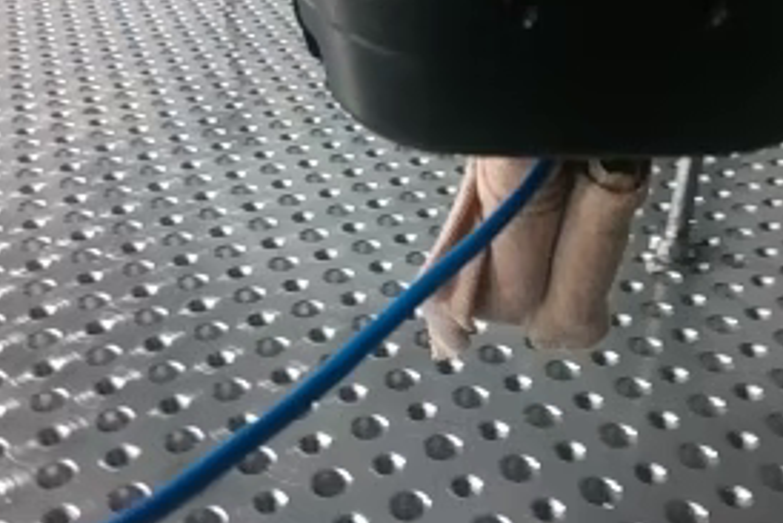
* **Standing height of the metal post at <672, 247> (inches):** 1.4
